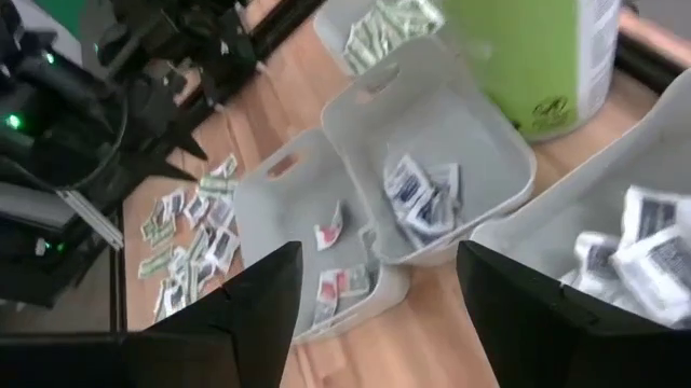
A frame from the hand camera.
The estimated depth of the spot at pixel x=22, y=188 from the camera is 232.4 centimeters.
Between the spot at pixel x=227, y=305 and the spot at pixel x=37, y=157, the one closer to the camera is the spot at pixel x=227, y=305.
The spot at pixel x=22, y=188 and the spot at pixel x=421, y=372 sit about 304.7 centimeters from each other.
